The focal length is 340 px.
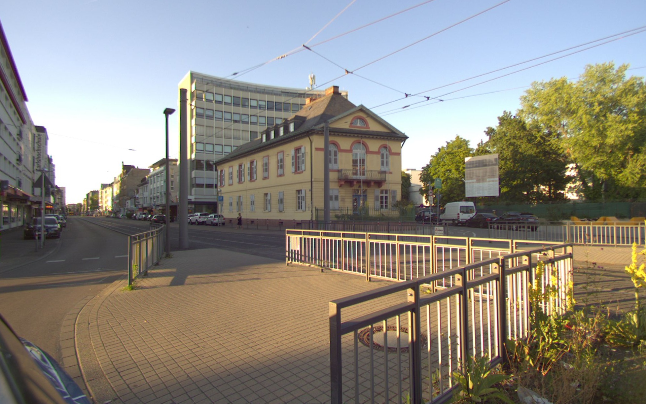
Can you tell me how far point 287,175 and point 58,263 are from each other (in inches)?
981

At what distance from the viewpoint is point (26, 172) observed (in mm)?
46489

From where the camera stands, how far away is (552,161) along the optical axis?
166 feet

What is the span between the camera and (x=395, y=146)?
112 feet

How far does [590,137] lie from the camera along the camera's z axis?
43793 millimetres

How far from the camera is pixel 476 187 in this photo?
167 feet

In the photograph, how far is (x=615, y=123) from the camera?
138 feet

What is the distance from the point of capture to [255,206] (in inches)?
1611

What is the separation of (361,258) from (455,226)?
2949cm

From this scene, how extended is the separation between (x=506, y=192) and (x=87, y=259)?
5979cm

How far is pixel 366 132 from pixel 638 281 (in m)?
27.4

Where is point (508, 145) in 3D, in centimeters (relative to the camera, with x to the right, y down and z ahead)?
(3020, -844, 5307)

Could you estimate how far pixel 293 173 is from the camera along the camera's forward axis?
111ft

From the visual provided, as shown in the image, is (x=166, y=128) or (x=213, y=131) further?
(x=213, y=131)

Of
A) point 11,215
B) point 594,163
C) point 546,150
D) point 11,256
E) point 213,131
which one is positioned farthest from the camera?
point 213,131

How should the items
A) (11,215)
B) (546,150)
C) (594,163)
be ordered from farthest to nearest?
(546,150), (594,163), (11,215)

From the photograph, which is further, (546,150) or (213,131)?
(213,131)

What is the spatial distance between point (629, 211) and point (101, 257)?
158 feet

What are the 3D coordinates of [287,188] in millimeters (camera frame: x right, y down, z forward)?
(-3178, -1287, 34875)

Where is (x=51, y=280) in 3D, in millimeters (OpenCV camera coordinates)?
(-6119, 1788, 7718)

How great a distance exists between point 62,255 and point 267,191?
84.0ft

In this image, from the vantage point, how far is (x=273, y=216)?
37210 mm

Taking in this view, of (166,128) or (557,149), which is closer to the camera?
(166,128)
